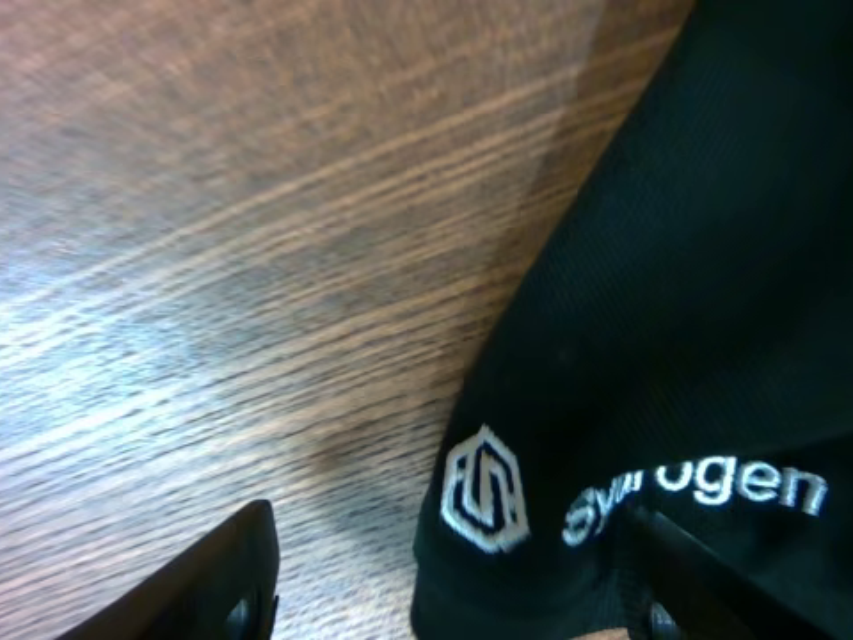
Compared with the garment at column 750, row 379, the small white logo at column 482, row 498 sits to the left in the photo.
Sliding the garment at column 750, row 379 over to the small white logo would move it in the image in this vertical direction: down.
